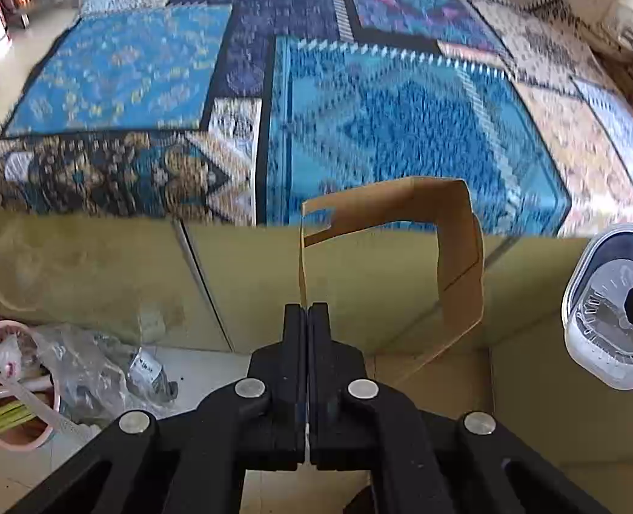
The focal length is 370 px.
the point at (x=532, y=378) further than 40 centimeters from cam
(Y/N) Y
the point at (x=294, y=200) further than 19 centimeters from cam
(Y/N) Y
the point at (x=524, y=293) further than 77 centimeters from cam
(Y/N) N
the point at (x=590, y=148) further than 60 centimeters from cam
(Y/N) N
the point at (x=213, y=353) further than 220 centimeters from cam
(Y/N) N
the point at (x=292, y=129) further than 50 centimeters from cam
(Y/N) N
